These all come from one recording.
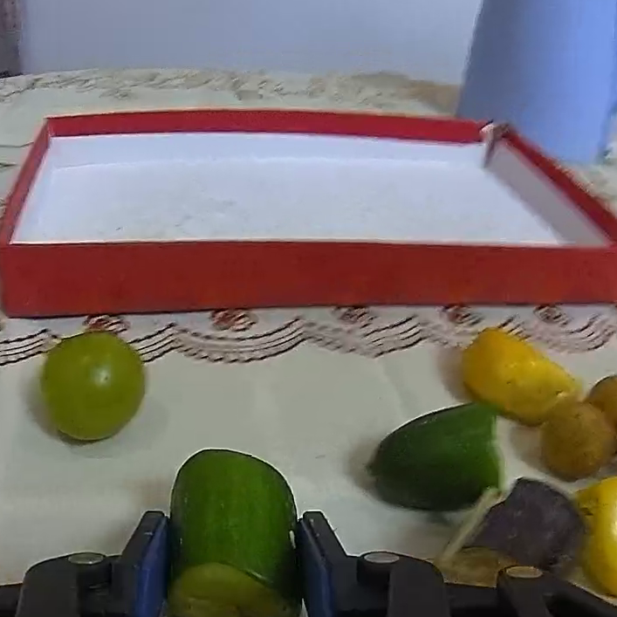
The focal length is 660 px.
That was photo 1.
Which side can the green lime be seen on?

left

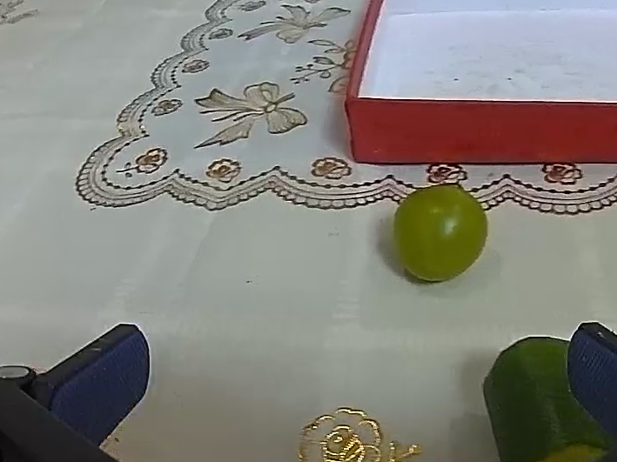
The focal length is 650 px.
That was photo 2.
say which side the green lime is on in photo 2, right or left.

right

